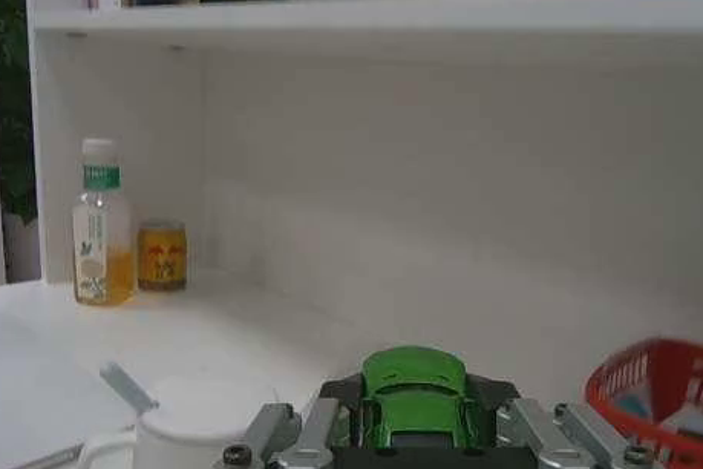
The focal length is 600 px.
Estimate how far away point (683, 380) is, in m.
0.496
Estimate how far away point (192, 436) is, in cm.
33.6
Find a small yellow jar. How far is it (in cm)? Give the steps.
Position in the image: (161, 258)
Endpoints: (162, 221), (162, 290)
Apparent size = 290 - 221 = 69 px
True size: about 9.3 cm
Distance = focal length * true size / apparent size = 600 * 9.3 / 69 = 80.9 cm
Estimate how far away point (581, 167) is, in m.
0.546
